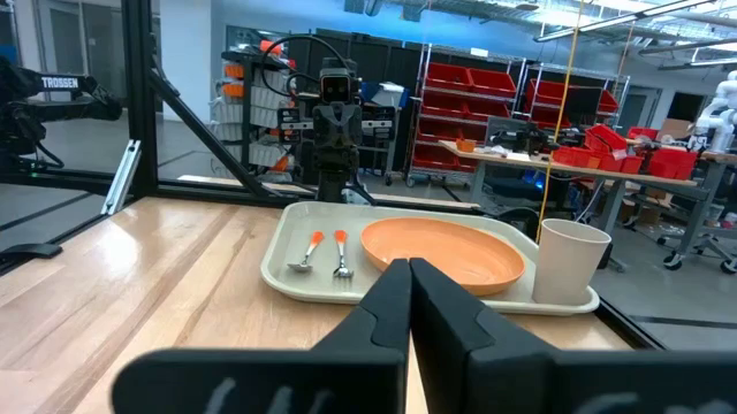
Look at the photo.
If you stretched a string from the surface at 30,251 straight to the surface at 511,311, how long would it be?
59 centimeters
How far from the camera would you say the surface at 493,41 is?
467 centimeters
Which is the far one, the surface at 511,311 or the surface at 511,122?
The surface at 511,122
Estimate depth: the surface at 30,251.
45 centimeters
Tell me how far into the scene the surface at 168,209 sits, measured from the camera.
65 centimeters
From the camera's point of view, how much farther is the surface at 240,75 than the surface at 98,109?
171 centimeters
